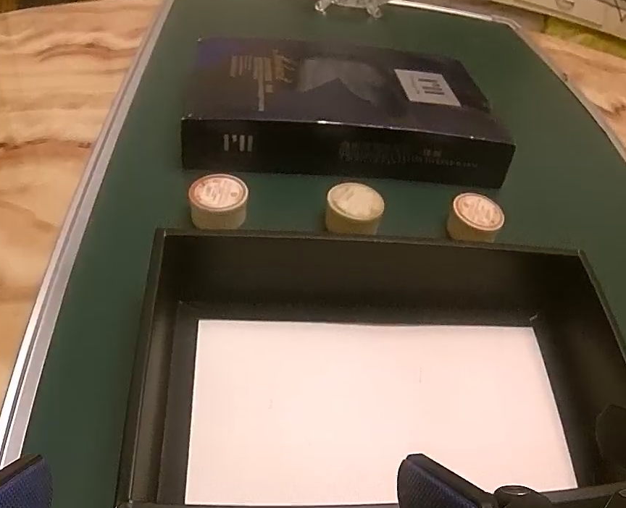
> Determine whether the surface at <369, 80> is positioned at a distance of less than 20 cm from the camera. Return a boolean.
false
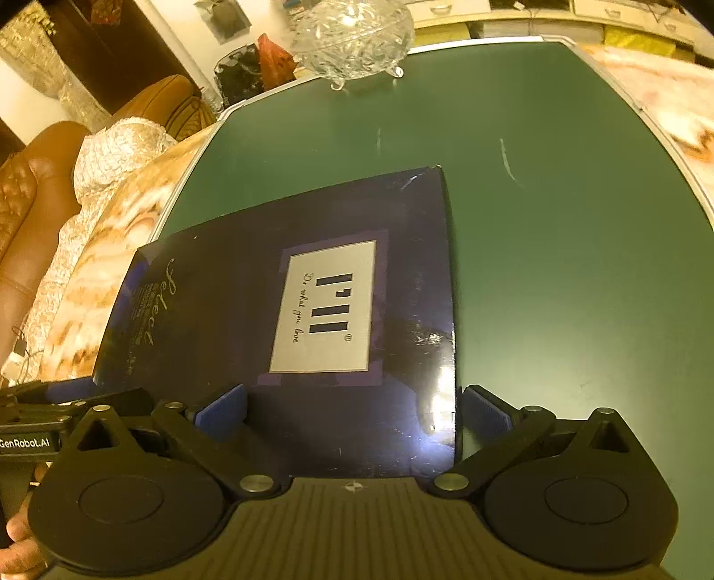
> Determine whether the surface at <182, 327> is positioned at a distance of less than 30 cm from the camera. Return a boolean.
true
